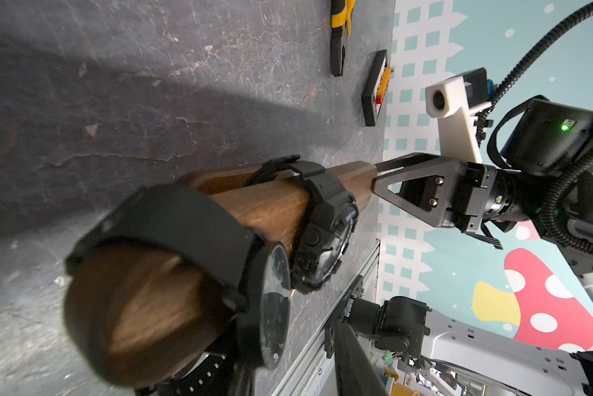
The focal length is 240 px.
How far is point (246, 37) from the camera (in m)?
0.188
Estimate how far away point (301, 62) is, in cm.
25.8
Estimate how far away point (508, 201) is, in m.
0.263
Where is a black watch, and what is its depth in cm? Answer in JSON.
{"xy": [321, 245], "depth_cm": 11.2}
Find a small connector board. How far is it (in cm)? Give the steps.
Location: (373, 98)
Opposite edges: (365, 122), (387, 57)
Size in pixels = sqrt((387 - 365)^2 + (122 - 57)^2) = 69 px
Physical size ≈ 14.1 cm
Depth = focal length * physical size / size in pixels = 240 * 14.1 / 69 = 49.0 cm
